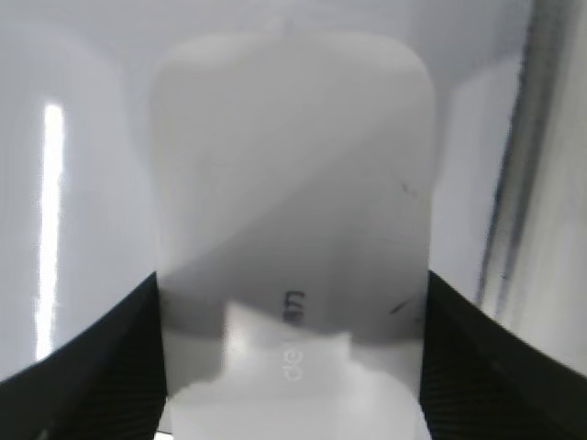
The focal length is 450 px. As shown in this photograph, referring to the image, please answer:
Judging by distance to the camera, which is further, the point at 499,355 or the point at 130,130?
the point at 130,130

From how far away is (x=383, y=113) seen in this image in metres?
0.093

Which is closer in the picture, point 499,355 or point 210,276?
point 499,355

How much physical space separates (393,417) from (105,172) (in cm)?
18.5

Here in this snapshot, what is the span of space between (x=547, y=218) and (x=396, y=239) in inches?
6.23

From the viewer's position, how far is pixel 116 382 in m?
0.080

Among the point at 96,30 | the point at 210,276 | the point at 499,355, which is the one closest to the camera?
the point at 499,355

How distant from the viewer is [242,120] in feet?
0.307

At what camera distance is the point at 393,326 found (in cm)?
10.0

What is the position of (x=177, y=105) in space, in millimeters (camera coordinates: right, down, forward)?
(-24, -20, 93)

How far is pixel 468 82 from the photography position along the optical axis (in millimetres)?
206

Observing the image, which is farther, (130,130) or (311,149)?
(130,130)

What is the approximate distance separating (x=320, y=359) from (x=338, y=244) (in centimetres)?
2.7

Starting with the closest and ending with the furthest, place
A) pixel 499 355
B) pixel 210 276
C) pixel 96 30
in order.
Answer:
pixel 499 355
pixel 210 276
pixel 96 30

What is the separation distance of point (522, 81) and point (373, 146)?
14.8cm

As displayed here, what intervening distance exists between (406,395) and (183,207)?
0.066 m

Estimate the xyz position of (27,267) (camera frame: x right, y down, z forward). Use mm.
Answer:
(-145, 35, 246)

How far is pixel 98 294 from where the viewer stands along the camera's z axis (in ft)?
0.803

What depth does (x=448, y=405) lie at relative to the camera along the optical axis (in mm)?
91

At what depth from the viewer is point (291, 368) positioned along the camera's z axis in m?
0.102

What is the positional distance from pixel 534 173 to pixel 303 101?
165 mm

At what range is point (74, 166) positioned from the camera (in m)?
0.231

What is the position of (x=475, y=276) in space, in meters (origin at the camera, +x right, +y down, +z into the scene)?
(0.090, 0.037, 0.226)
